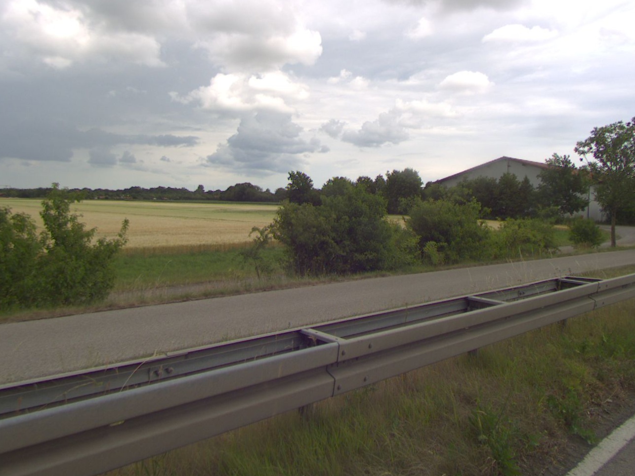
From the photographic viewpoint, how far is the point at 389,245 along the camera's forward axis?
13527 millimetres

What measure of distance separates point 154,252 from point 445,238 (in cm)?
1266

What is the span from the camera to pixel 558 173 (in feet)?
211

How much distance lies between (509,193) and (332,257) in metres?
59.1

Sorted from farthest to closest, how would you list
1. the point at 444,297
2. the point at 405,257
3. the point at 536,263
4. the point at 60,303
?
the point at 536,263 → the point at 405,257 → the point at 444,297 → the point at 60,303

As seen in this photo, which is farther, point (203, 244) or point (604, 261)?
point (203, 244)

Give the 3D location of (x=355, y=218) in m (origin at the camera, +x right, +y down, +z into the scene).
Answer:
(0.99, -0.49, 13.00)

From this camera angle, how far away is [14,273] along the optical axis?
24.9 feet

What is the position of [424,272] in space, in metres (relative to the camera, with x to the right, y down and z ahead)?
(2.66, 0.83, 12.37)

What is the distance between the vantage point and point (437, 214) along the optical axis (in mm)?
15879

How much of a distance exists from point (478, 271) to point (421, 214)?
3645mm

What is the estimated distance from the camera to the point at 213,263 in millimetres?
20466

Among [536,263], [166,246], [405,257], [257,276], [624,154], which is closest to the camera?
[257,276]

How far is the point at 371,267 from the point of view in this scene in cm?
1320

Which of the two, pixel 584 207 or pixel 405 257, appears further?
pixel 584 207

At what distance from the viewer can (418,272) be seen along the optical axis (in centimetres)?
1246

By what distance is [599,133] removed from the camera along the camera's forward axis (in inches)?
1058

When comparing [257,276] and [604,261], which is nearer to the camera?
[257,276]

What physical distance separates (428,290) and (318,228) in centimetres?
378

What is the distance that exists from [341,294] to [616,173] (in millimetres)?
22373

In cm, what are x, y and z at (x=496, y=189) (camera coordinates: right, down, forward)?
(2438, -637, 6737)

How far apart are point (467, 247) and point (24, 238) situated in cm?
1303

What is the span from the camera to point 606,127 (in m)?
26.2
